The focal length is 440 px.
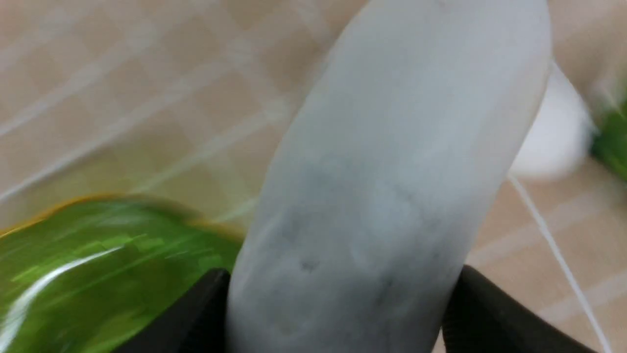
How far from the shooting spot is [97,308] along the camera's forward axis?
21.9 centimetres

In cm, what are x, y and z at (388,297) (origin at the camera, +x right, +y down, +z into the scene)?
(1.3, 2.2, 8.6)

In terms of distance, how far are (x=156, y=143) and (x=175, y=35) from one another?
0.187ft

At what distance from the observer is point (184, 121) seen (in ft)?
0.77

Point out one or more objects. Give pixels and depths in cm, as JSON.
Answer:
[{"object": "radish", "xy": [382, 195], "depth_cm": 8.3}]

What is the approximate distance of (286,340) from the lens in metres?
0.08

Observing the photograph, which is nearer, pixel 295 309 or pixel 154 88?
pixel 295 309

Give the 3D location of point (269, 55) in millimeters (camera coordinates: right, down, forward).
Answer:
(-27, -65, 223)

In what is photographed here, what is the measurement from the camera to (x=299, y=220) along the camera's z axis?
8.6 centimetres

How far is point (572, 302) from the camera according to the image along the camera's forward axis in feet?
0.70

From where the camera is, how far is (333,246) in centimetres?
8.3

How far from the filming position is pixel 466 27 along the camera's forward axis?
8.9 centimetres

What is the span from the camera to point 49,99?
0.804ft

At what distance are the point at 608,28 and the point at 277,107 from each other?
0.15 metres

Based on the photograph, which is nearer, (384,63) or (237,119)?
(384,63)

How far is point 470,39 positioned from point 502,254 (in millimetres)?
154

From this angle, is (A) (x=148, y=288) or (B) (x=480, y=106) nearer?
(B) (x=480, y=106)

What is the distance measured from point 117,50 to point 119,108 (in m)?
0.03
